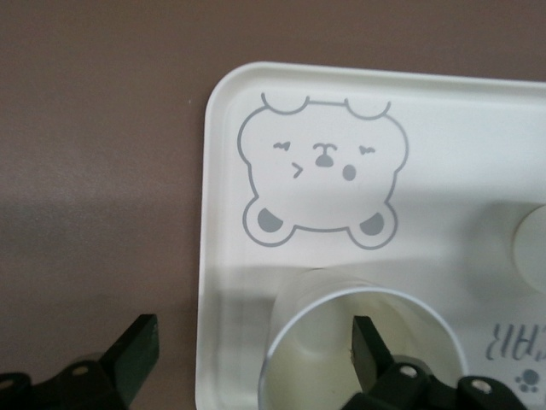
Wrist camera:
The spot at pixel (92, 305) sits 7.6 inches from the camera.
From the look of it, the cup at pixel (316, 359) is 7.8 inches from the camera.
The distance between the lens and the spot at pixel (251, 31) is 7.8 inches.
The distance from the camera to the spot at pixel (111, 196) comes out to 7.6 inches.
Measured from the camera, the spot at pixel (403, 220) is 8.0 inches away.
